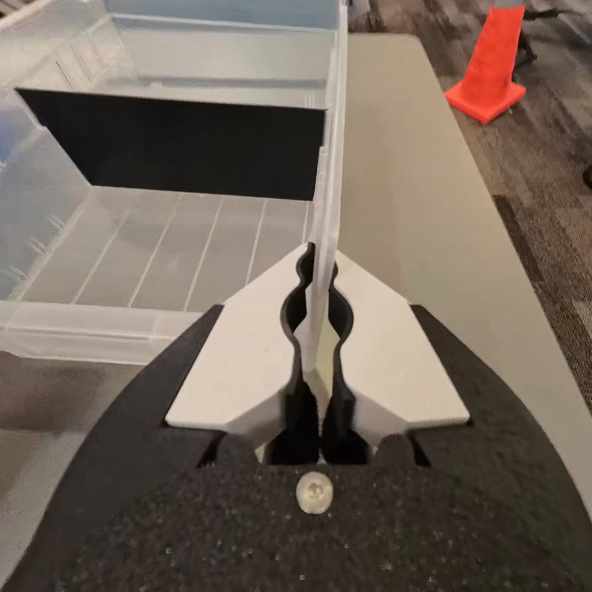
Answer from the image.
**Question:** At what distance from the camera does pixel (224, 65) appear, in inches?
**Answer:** roughly 11.7 inches

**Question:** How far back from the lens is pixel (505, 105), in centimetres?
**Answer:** roughly 140.0 centimetres

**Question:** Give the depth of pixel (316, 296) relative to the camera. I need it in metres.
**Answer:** roughly 0.134 metres

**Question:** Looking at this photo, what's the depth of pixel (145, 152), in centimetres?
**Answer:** roughly 23.2 centimetres

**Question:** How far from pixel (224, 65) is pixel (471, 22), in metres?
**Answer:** roughly 2.849 metres

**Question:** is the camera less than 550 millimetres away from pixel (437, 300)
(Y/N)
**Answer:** Y

